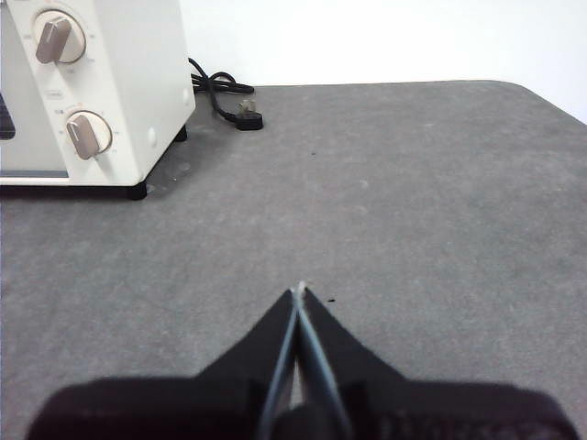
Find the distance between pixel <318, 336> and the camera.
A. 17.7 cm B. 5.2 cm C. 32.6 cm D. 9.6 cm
D.
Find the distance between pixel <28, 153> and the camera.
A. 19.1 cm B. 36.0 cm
B.
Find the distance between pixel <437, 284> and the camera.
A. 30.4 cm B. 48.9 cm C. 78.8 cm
A.
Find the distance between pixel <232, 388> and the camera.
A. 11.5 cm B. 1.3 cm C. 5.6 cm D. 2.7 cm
C.
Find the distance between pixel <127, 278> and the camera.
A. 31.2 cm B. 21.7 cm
A.
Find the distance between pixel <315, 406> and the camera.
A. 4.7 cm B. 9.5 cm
B.
